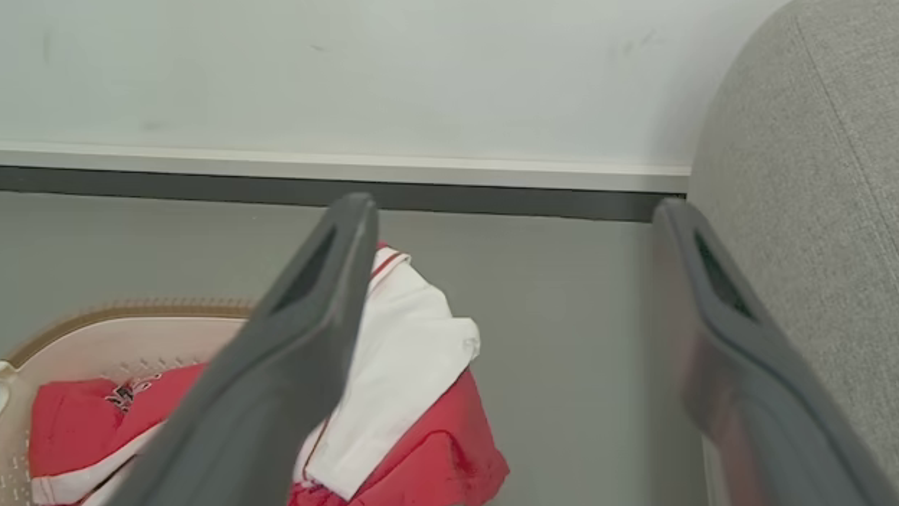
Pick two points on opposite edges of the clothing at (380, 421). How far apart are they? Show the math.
Real size ≈ 13.0 cm
Opposite edges: (351, 497), (433, 287)
Size in pixels = sqrt((433 - 351)^2 + (497 - 287)^2) = 225 px
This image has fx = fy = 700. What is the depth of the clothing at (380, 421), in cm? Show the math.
Depth = focal length * real size / size in pixels = 700 * 13.0 / 225 = 40.4 cm
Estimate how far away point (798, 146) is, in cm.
34.9
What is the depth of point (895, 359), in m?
0.241
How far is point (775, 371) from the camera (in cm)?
7.4
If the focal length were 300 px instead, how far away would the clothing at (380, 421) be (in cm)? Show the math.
Depth = focal length * real size / size in pixels = 300 * 13.0 / 225 = 17.3 cm
